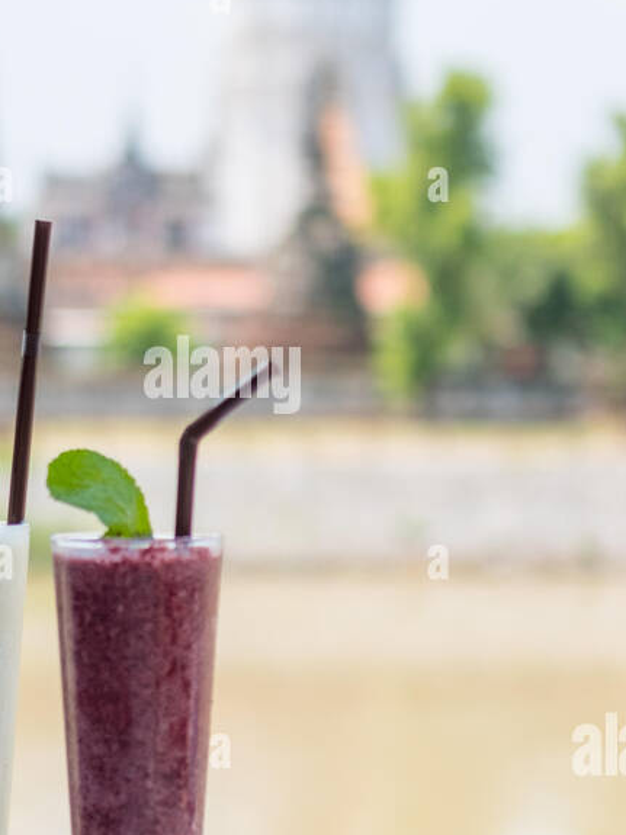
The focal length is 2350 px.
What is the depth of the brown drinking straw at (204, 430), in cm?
100.9
